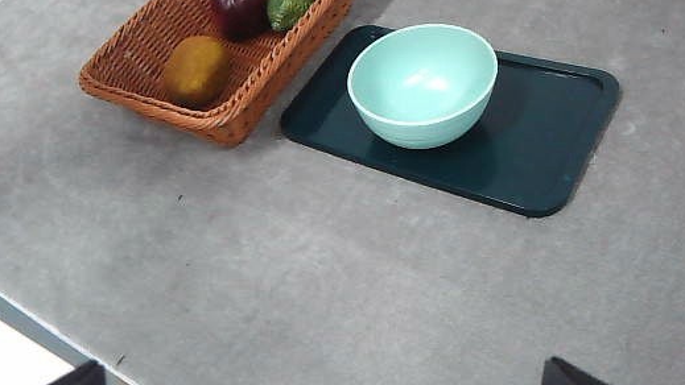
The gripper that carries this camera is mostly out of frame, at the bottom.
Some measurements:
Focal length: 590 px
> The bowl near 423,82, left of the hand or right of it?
right
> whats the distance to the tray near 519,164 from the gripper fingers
40.0cm
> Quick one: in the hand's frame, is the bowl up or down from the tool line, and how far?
up 0.8cm
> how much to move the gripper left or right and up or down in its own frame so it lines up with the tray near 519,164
right 15.8cm, down 4.8cm
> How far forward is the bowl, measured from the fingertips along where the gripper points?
43.8cm
